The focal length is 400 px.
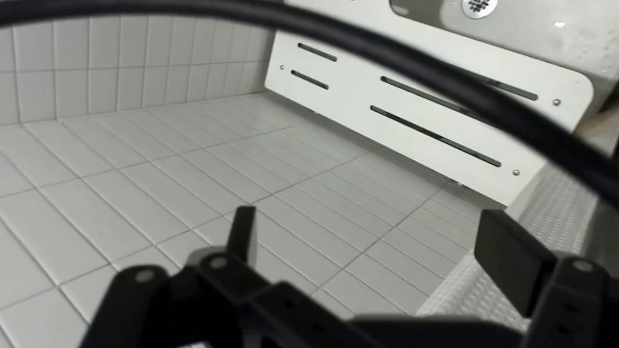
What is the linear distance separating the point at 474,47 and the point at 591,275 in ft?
3.428

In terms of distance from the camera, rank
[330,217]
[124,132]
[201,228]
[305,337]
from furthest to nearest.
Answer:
[124,132] → [330,217] → [201,228] → [305,337]

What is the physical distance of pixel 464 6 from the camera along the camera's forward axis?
59.45 inches

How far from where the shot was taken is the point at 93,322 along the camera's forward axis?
0.284 ft

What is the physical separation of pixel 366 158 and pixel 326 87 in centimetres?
28.5

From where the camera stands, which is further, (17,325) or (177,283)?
(17,325)

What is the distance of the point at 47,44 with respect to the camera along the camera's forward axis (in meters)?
0.852

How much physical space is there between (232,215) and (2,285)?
371mm

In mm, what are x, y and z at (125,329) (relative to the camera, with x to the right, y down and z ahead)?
(-40, 33, 85)

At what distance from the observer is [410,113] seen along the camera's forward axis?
1180 mm

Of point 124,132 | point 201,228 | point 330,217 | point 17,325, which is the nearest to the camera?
point 17,325

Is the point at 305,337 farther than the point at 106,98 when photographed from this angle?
No

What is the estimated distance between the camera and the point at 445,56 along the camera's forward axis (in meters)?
1.086

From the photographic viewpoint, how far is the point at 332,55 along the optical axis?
4.234ft

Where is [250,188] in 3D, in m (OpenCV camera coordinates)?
(-0.131, 0.032, 0.884)

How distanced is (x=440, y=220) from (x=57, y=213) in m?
0.807

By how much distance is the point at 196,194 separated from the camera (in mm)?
810

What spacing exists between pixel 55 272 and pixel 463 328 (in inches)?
23.80

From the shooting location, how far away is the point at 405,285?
2.386 ft

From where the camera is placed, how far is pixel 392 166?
3.998ft

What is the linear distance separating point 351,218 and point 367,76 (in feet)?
1.742

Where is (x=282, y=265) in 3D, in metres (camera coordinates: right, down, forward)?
(-0.046, 0.155, 0.685)

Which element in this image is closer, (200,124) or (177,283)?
(177,283)
